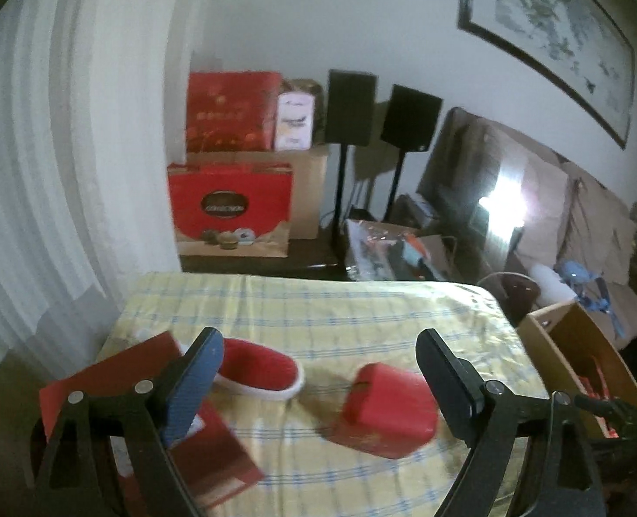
**Question:** how far away is the spot at <538, 251> from the camera in this shot
**Answer:** Roughly 81.9 cm.

**Question:** How far back from the lens is the desk at <365, 309>?
**Answer:** Roughly 36.1 cm.

**Question:** What's the straight distance from the red tin at <387, 414> over to the desk at <365, 309>?
**Answer:** Roughly 19.8 cm.

**Question:** Please report the distance between the lens and the red tin at <387, 414>.
**Answer:** Roughly 16.8 cm.

